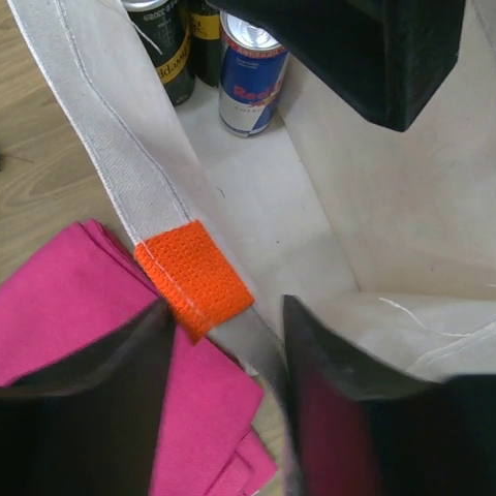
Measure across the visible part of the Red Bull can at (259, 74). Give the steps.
Physical size ≈ 4.7 cm
Endpoints: (221, 74), (283, 75)
Size in pixels = √((283 − 221)² + (75 − 74)²) = 62 px
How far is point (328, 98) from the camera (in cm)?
30.2
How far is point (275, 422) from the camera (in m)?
0.353
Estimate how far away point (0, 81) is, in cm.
38.5
